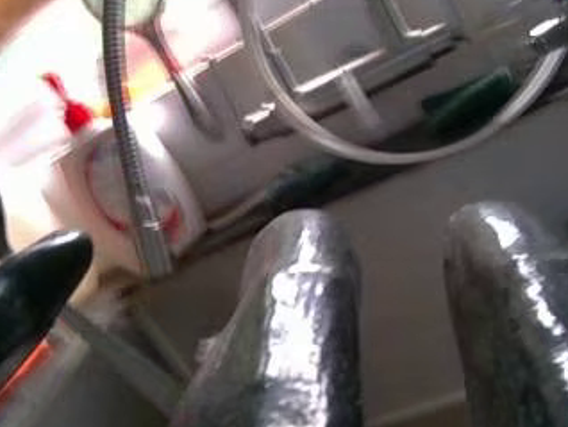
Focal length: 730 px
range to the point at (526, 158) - 51.2 centimeters
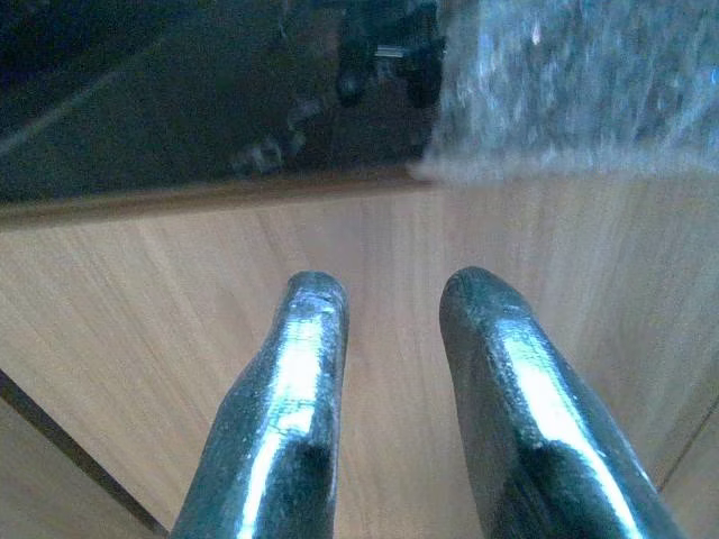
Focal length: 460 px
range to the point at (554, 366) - 6.2 centimeters
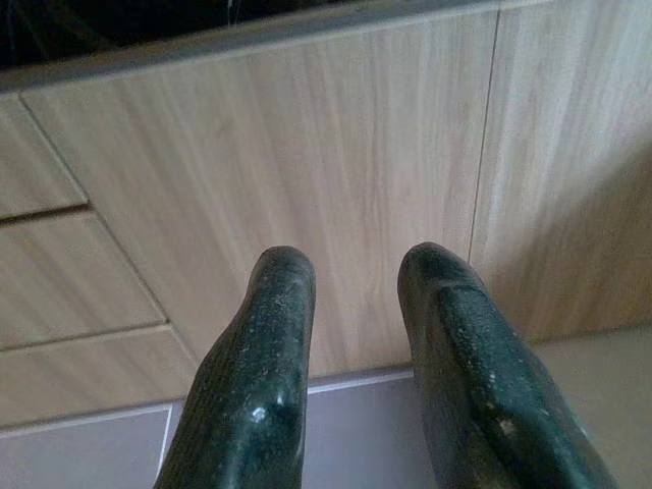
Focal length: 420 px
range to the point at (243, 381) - 5.5 centimeters
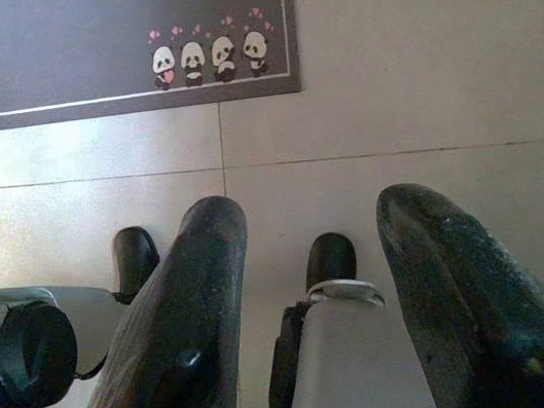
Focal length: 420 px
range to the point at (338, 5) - 59.5 centimeters
